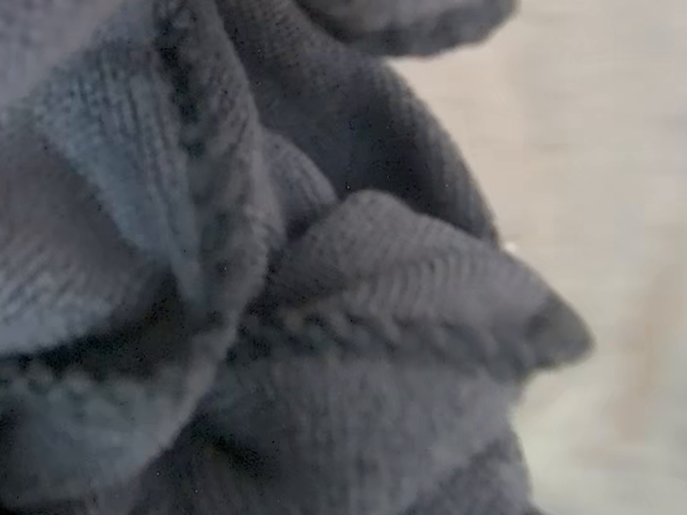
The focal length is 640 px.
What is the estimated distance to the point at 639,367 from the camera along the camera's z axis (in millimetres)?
160

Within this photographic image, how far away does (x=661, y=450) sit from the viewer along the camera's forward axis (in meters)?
0.168

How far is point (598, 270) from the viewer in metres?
0.150

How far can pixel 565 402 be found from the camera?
15.4cm

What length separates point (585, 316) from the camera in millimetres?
151

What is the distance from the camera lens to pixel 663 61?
0.144m
